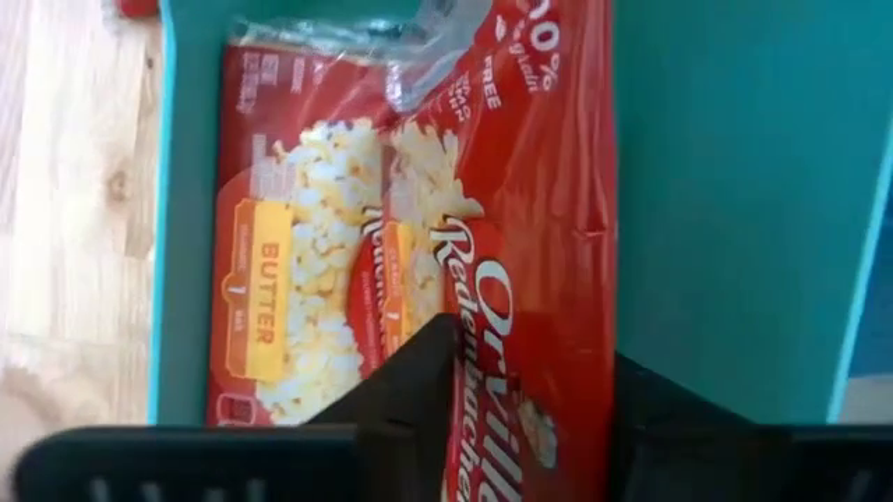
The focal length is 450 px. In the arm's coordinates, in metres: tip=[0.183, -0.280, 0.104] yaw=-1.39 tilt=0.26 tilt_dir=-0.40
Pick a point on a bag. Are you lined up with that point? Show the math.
Bag: at (516, 209)
Where the gripper would land: (491, 334)
Gap right in the image ≈ -0.004 m
Gap up in the image ≈ 0.030 m
Image right, in the arm's axes = (cos(yaw), sin(yaw)) = (cos(-1.39), sin(-1.39)) = (0.180, -0.984)
Image up, in the arm's axes = (-sin(yaw), cos(yaw)) = (0.984, 0.180)
Move = gap right × image right + gap up × image up = -0.004 × (0.180, -0.984) + 0.030 × (0.984, 0.180) = (0.029, 0.009) m
New position = tip + move = (0.183, -0.280) + (0.029, 0.009) = (0.212, -0.271) m
Length of the move = √(0.029² + 0.009²) = 0.030 m
Lined up (within 0.02 m)? 0.030 ≥ 0.02, so no
